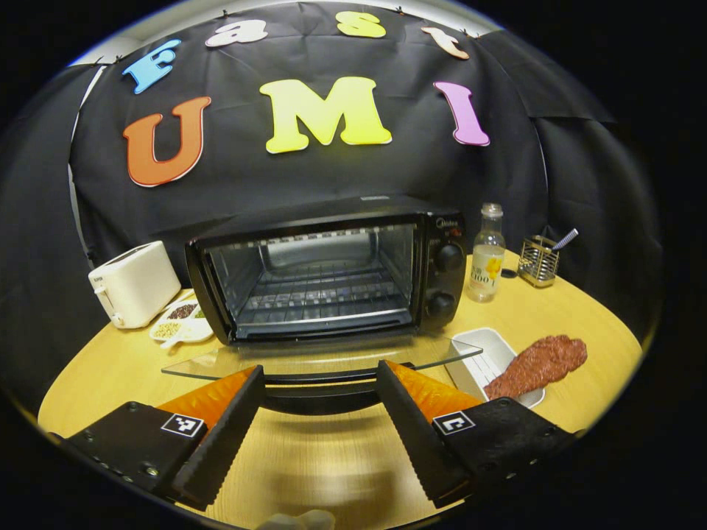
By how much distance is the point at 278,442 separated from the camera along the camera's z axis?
0.153 metres

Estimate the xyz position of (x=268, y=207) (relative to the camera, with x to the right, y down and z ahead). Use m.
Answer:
(-0.198, -0.156, 0.515)

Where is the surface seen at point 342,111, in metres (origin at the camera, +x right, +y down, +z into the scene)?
(-0.013, -0.446, 0.482)

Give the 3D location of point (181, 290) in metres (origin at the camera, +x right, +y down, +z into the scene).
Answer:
(-0.432, 0.072, 0.477)

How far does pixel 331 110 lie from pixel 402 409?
2.147 feet

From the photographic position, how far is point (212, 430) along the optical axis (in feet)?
0.183

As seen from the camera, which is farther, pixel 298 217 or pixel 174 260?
pixel 174 260

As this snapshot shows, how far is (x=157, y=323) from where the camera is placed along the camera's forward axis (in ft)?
1.007

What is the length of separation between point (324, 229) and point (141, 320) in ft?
1.354

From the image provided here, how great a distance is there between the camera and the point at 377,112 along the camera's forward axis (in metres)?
0.496

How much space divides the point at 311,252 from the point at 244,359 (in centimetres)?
26.3

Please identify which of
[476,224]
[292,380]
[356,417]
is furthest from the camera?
[476,224]

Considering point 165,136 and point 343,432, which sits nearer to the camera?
point 343,432

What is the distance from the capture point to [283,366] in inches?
10.08

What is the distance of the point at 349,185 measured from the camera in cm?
54.2

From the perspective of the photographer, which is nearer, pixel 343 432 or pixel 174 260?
pixel 343 432

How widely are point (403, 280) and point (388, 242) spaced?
84mm

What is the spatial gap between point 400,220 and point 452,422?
206 millimetres

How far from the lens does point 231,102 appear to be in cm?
41.4

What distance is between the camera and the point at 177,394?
0.614ft

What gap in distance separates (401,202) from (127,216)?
0.692m

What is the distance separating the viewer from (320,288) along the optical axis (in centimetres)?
36.7

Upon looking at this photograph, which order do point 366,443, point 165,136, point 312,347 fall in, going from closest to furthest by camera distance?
point 366,443 → point 312,347 → point 165,136
